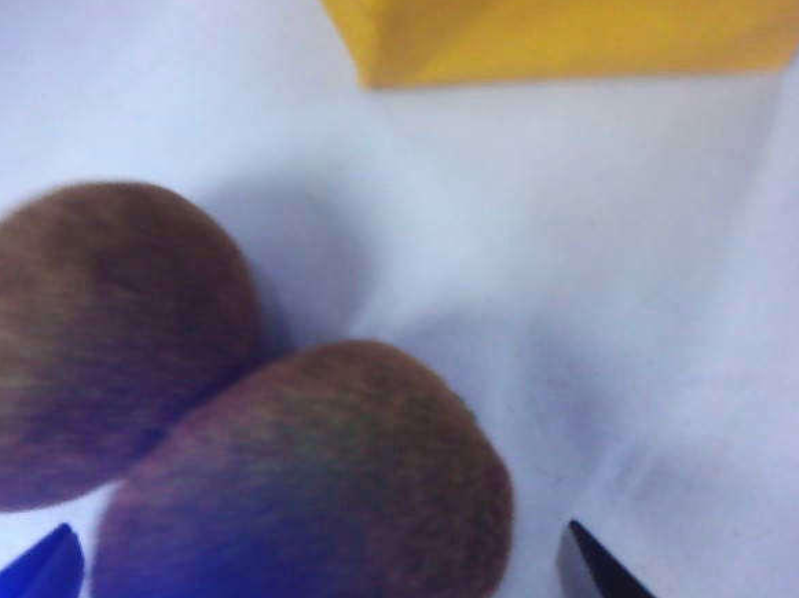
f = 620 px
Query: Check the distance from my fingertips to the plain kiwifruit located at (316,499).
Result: About 0.9 cm.
